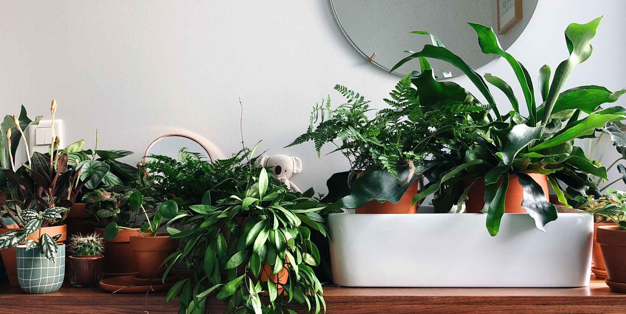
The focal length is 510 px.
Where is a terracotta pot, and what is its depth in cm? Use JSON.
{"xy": [509, 196], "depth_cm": 112.3}
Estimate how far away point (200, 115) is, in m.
1.56
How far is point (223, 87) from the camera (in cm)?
155.8
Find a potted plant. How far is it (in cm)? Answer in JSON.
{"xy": [387, 146], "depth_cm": 110.0}
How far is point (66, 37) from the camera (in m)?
1.61
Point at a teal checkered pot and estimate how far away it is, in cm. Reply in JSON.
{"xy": [40, 270], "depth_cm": 111.7}
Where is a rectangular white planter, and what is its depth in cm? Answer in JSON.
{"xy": [459, 251], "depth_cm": 110.1}
